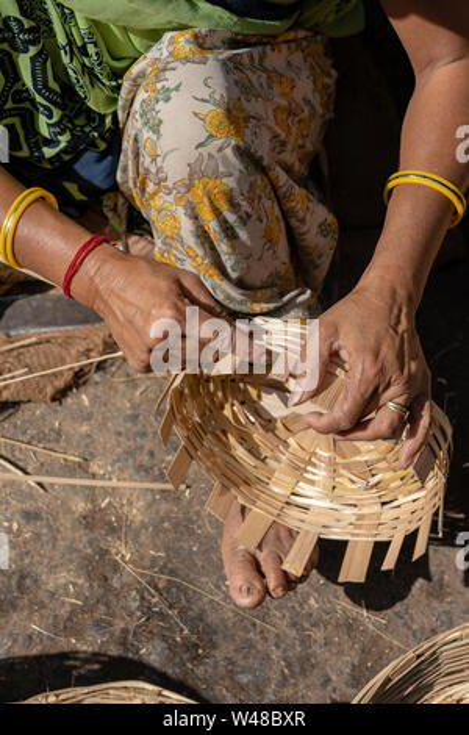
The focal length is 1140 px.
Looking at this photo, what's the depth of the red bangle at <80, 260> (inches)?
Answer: roughly 38 inches
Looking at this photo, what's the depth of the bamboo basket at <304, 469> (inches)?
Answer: roughly 45 inches
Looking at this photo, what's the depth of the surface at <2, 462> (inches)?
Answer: roughly 48 inches
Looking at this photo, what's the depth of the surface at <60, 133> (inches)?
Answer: roughly 43 inches
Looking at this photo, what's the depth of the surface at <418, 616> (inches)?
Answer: roughly 45 inches
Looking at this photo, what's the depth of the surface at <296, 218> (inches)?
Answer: roughly 42 inches
